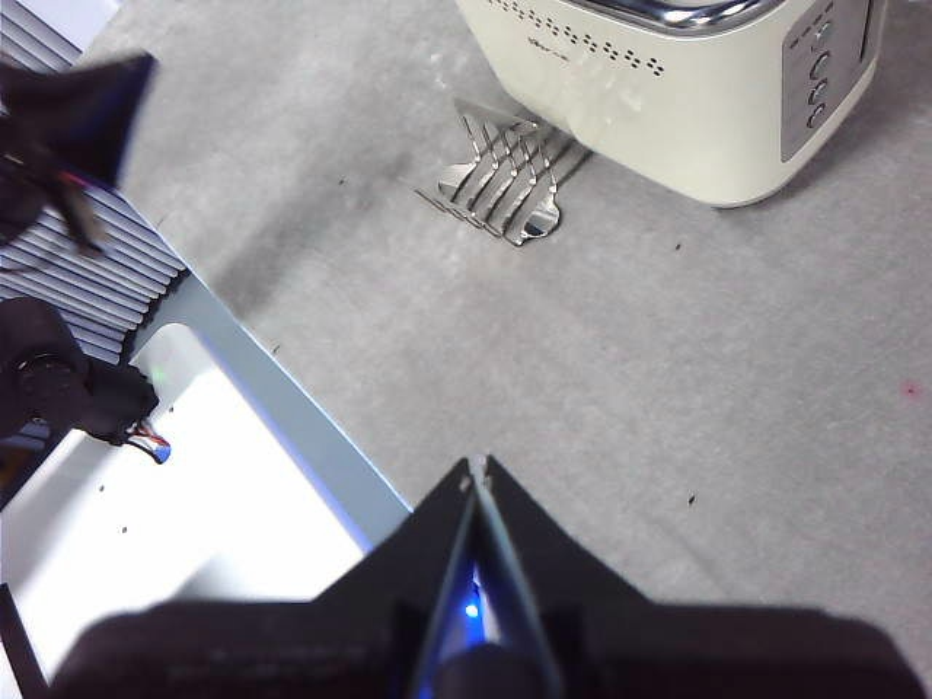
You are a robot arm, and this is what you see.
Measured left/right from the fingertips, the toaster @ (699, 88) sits 0.105 meters right.
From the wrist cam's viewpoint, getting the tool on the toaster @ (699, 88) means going up.
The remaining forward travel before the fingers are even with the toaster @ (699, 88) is 0.233 meters.
